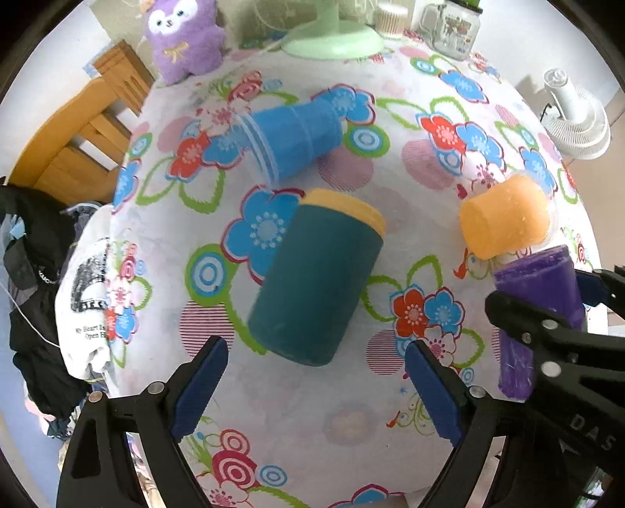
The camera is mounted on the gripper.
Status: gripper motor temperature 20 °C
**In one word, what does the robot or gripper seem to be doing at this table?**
Grasping

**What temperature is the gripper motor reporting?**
The gripper motor is reporting 20 °C.

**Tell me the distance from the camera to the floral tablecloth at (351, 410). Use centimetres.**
Approx. 17.4 cm.

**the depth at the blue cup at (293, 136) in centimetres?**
Approx. 16.2 cm.

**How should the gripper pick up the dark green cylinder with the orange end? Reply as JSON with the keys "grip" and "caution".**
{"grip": "close the jaws across its sides, around the middle", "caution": "it is lying on its side and could roll, so approach slowly"}

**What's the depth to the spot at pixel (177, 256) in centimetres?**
Approx. 20.9 cm.

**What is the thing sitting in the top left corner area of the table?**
It is a purple plush toy with a white face.

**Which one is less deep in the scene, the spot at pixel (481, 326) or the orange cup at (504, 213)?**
The orange cup at (504, 213).

